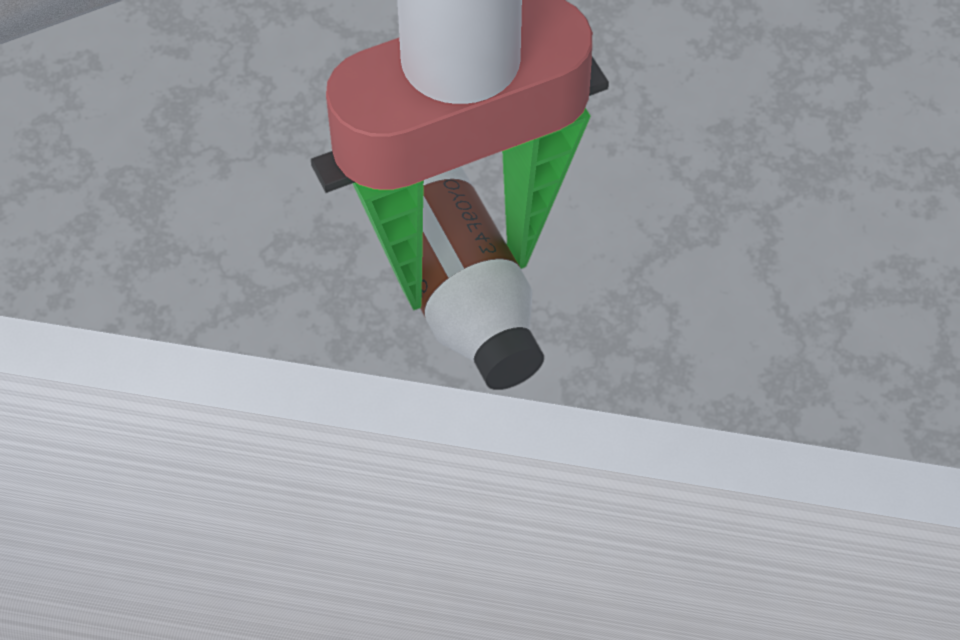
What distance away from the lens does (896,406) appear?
1.831 m

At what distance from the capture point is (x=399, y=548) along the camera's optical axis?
651 millimetres

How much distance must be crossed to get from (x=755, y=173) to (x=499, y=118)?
1246 millimetres

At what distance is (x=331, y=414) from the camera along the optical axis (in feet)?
1.930

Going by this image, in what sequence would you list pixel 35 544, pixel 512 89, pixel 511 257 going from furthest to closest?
pixel 511 257 > pixel 512 89 > pixel 35 544

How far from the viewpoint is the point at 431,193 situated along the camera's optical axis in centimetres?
89.5

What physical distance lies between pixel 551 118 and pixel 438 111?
5.5cm

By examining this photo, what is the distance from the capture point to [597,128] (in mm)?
2014

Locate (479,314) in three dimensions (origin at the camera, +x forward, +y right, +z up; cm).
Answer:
(86.7, 0.0, 0.2)

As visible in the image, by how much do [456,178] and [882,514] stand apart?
1.256 feet

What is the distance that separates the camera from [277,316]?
6.193 ft

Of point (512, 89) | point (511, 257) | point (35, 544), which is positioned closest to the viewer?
point (35, 544)

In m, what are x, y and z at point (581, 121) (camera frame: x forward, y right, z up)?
(0.808, 0.043, 0.084)

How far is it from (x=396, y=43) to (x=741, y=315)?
1.157 meters

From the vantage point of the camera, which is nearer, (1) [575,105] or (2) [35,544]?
(2) [35,544]

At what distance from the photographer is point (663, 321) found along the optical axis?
1883 millimetres

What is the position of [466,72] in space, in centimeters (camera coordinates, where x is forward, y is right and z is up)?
(73.7, -0.5, 9.6)

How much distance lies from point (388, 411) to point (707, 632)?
0.153 m

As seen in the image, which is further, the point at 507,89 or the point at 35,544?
the point at 507,89

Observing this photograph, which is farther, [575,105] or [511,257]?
[511,257]

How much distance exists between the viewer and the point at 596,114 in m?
2.024

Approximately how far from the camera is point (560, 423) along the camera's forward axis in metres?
0.586
